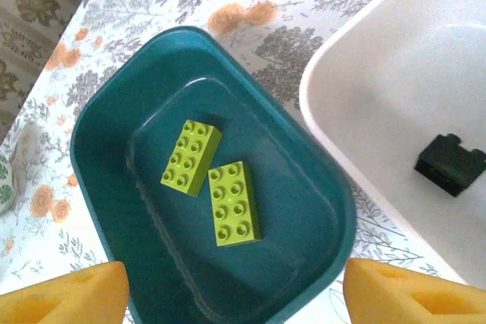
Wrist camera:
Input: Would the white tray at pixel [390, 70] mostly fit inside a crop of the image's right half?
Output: yes
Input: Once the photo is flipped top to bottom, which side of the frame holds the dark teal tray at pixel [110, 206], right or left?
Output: left
